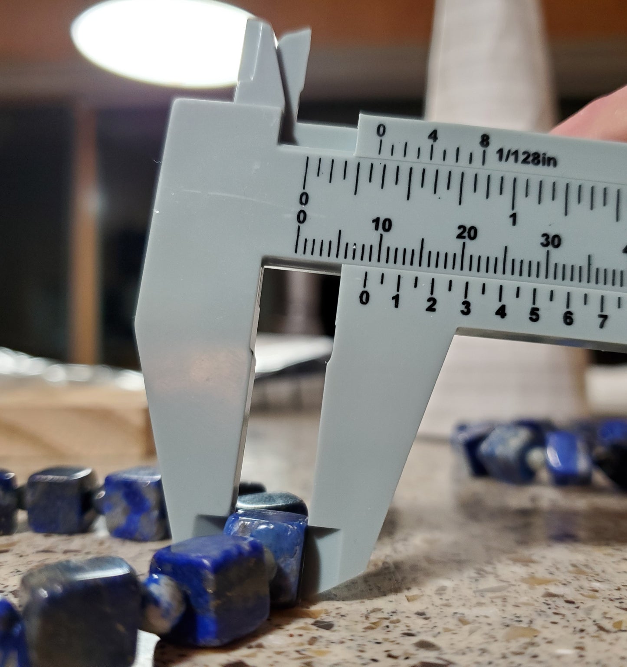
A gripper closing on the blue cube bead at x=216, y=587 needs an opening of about 8 millimeters.
